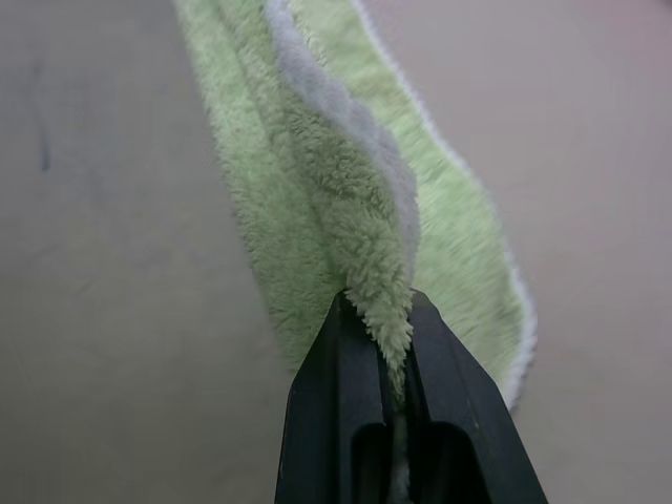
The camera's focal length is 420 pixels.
deeper of point (380, 246) and point (300, 264): point (300, 264)
point (394, 408) depth value: 2.6 in
measured depth of point (373, 288): 2.9 in
range to point (359, 307): 2.9 in
point (323, 159) depth: 3.5 in
distance from camera to point (321, 185): 3.4 in
Euclidean point (323, 159)–point (380, 246): 1.0 in
